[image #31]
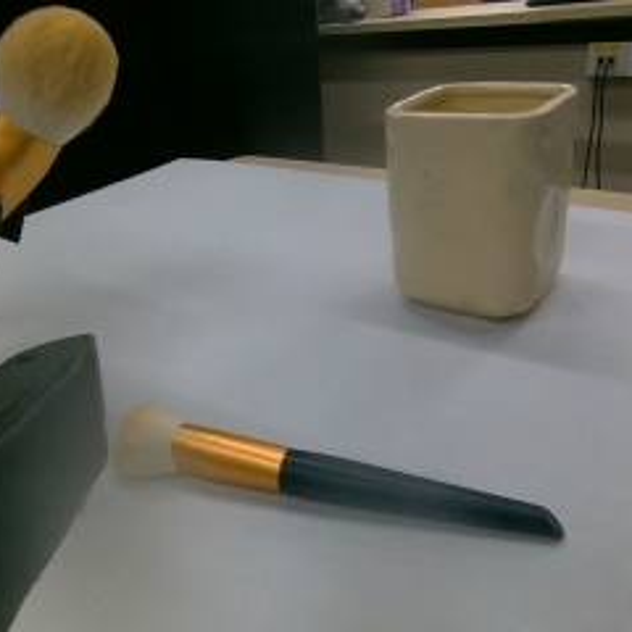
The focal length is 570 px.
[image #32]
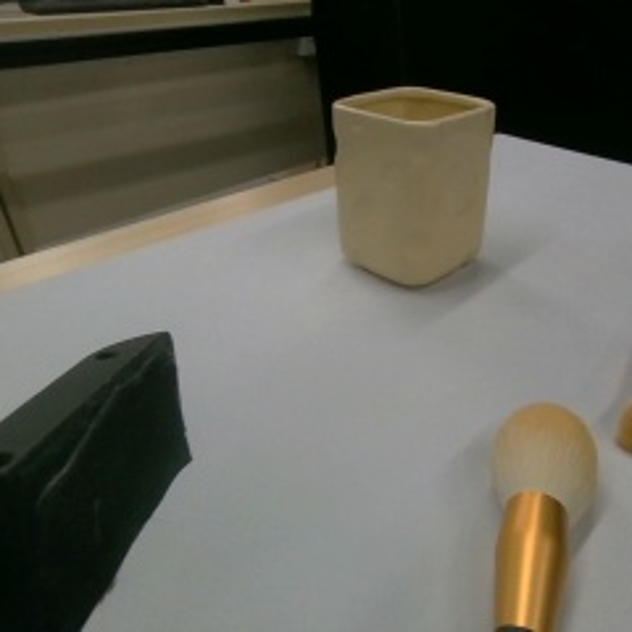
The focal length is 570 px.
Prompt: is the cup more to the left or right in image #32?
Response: Right

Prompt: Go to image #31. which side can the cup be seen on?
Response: Right

